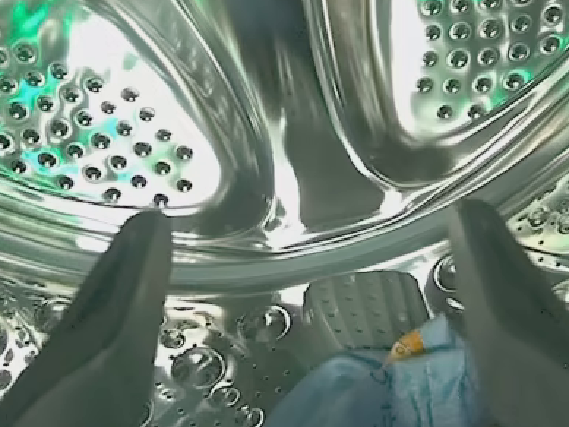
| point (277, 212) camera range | 15.2 in. |
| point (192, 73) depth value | 13.8 in. |
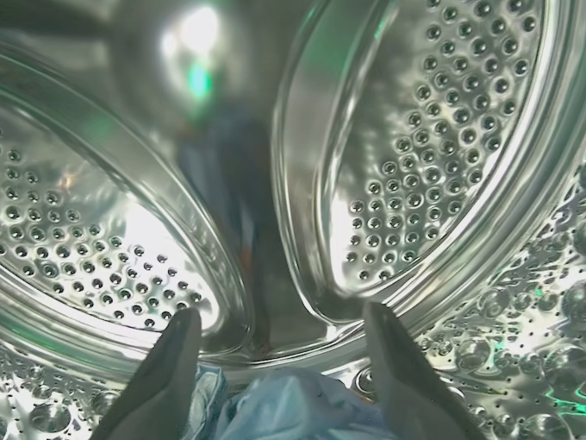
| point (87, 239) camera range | 12.4 in. |
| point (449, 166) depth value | 12.5 in. |
